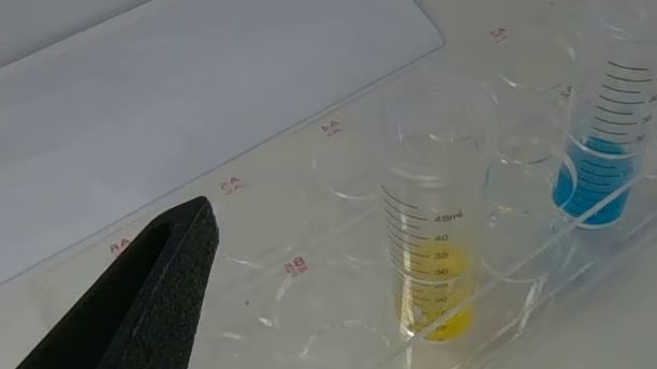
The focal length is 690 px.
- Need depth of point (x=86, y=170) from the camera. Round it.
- 32 centimeters
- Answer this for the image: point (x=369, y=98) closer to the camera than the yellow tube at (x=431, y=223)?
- no
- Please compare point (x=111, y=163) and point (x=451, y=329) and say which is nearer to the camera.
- point (x=451, y=329)
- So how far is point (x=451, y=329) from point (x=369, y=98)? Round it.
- 14 centimeters
